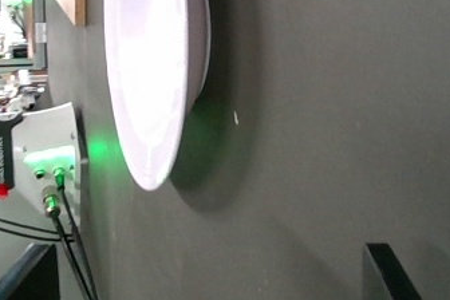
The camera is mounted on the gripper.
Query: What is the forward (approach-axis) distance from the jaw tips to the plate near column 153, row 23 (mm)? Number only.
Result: 248
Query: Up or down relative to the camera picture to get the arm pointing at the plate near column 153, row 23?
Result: up
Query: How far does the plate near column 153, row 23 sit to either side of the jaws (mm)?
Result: 50 left
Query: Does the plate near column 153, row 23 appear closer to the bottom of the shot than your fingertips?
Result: no
